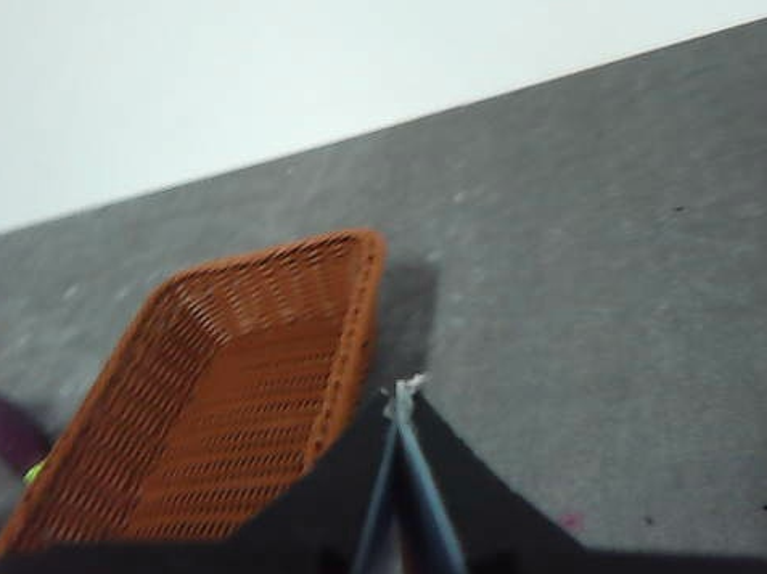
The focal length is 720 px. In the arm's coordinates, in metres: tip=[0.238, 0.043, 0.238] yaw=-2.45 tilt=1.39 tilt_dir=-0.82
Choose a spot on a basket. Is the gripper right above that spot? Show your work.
Basket: at (219, 399)
Going straight down, the gripper lands: below the image
Error right in the image: about -0.202 m
Error up in the image: about 0.277 m
Image right, in the arm's axes = (cos(yaw), sin(yaw)) = (cos(-2.45), sin(-2.45)) = (-0.770, -0.638)
Image up, in the arm's axes = (-sin(yaw), cos(yaw)) = (0.638, -0.770)
Move = error right * image right + error up * image up = -0.202 * (-0.770, -0.638) + 0.277 * (0.638, -0.770) = (0.332, -0.084) m
Target = tip + move = (0.238, 0.043) + (0.332, -0.084) = (0.570, -0.041) m
Distance to move = sqrt(0.332^2 + (-0.084)^2) = 0.342 m
Lined up (within 0.02 m)? 0.342 >= 0.02, so no
